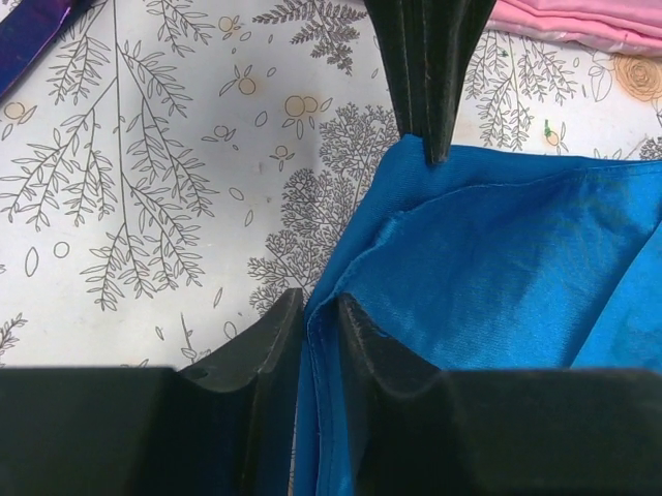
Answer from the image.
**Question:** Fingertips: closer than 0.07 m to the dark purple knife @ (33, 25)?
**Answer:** No.

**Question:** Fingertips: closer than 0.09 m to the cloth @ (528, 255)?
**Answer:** No.

